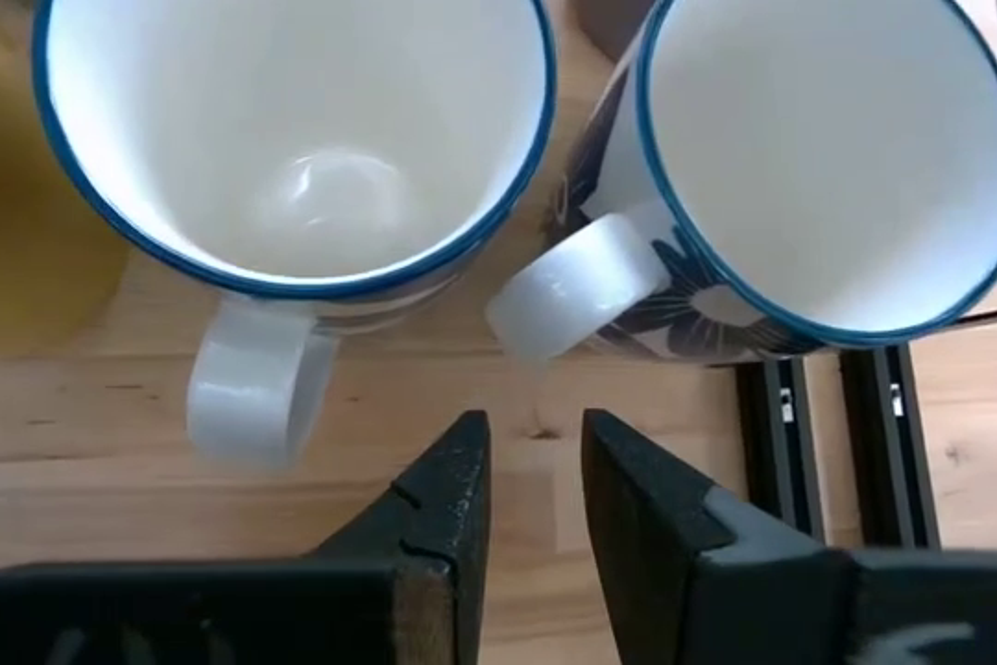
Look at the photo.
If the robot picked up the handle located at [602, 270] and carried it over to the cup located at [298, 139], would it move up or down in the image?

up

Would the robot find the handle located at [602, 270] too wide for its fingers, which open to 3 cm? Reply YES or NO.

NO

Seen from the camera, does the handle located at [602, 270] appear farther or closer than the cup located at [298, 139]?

closer

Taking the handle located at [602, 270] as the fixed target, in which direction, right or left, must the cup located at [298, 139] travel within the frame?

right

